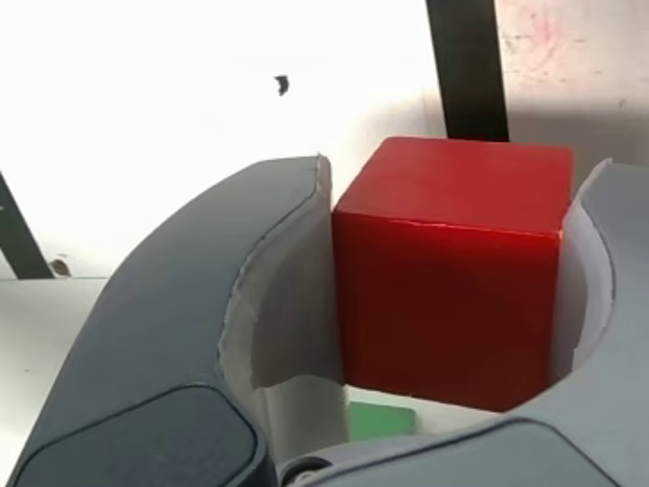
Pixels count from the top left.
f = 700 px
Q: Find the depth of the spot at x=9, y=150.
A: 0.256 m
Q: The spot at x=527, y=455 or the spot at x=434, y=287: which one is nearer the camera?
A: the spot at x=527, y=455
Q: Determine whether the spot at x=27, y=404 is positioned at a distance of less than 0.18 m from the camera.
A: no
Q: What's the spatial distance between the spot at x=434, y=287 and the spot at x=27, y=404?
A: 0.285 m
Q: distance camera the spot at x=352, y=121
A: 0.213 m
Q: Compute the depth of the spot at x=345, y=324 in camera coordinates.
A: 0.130 m
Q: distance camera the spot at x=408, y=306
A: 0.124 m
